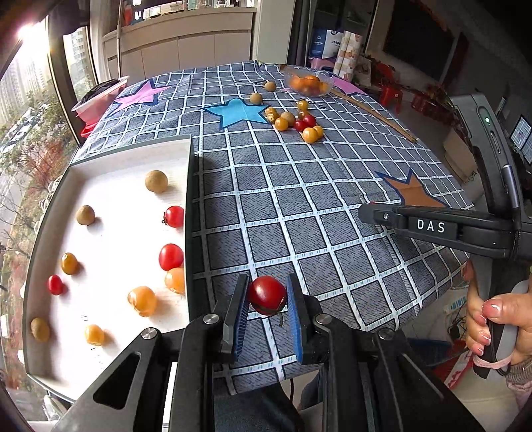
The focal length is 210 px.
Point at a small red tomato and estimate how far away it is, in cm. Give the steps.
Location: (172, 218)
Edge pixels: (172, 227), (173, 205)
Apparent span = √((173 − 172)² + (227 − 205)²) = 22 px
Real span ≈ 2.0 cm
Distance from the camera = focal length × real span ÷ apparent span = 210 × 2.0 ÷ 22 = 19.1 cm
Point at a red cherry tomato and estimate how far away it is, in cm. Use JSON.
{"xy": [170, 255], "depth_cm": 15.5}
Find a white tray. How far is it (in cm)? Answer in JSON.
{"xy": [117, 251], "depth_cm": 16.4}
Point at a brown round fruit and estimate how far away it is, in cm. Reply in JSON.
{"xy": [156, 180], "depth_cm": 19.5}
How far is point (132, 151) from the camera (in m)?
0.215
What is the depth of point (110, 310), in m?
0.133
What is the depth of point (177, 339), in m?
0.070
